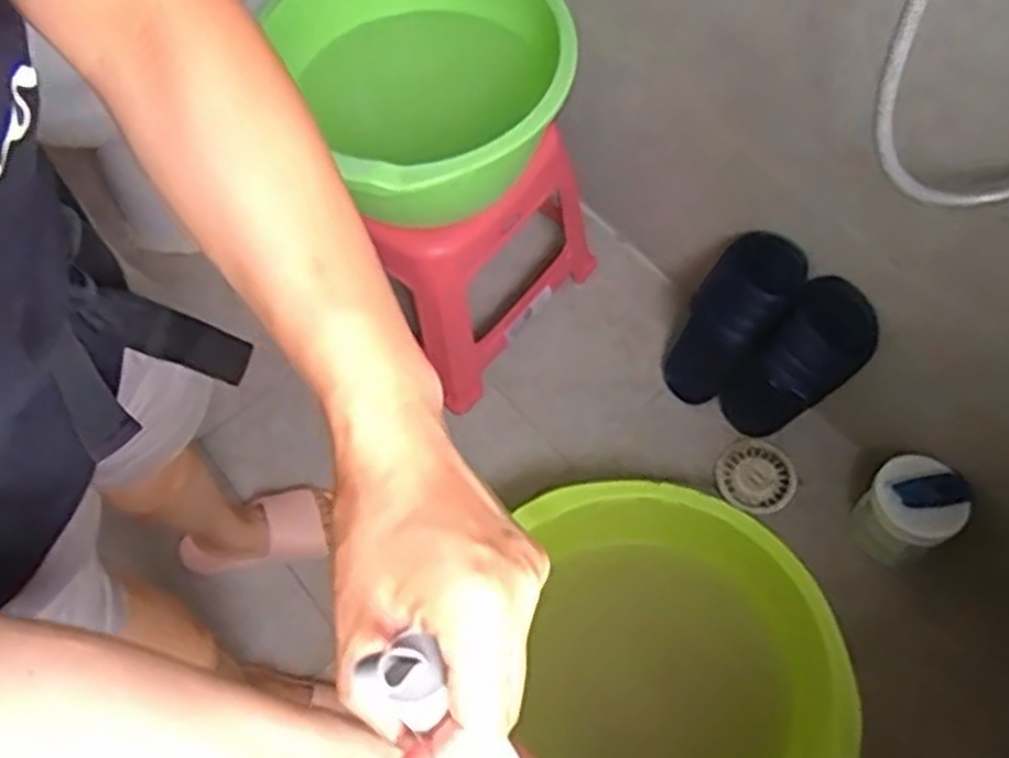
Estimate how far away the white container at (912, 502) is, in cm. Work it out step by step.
Edges: (943, 463), (880, 562)
Actual size ≈ 15.7 cm
Apparent size = sqrt((943 - 880)^2 + (562 - 463)^2) = 117 px
Focal length ≈ 880 px
Distance = focal length * actual size / apparent size = 880 * 15.7 / 117 = 118.1 cm
